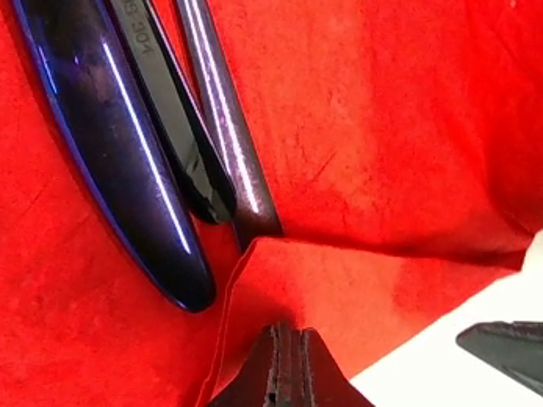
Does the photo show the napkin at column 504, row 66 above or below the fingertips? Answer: above
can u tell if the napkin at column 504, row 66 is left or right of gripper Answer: right
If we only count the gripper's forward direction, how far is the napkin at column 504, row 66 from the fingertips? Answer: 4.8 cm
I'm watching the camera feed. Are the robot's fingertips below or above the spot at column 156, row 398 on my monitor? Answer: above
